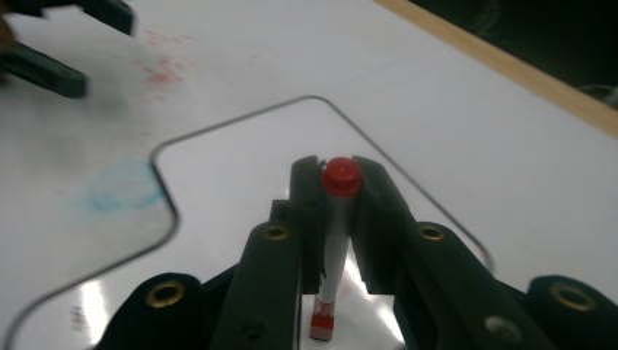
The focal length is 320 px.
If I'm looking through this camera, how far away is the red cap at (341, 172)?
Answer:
3.5 in
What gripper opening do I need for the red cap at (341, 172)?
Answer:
0.4 in
